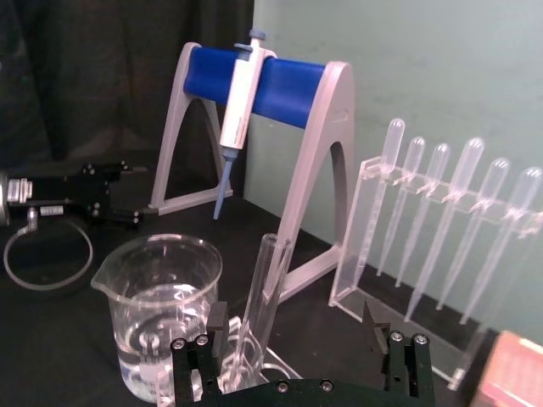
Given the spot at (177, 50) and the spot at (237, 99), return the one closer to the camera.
The spot at (237, 99)
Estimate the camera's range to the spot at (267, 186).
1050 millimeters
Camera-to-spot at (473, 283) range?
705 millimeters
